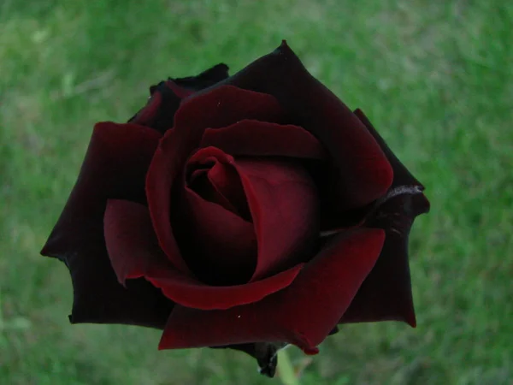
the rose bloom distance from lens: 21.5 centimetres
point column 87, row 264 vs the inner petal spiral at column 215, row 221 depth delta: 3.4 centimetres
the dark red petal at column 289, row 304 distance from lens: 21.5 centimetres
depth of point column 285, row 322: 21.2 centimetres
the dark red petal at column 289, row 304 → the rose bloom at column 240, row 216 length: 2.6 centimetres
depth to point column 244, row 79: 24.3 centimetres
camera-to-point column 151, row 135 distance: 24.0 centimetres
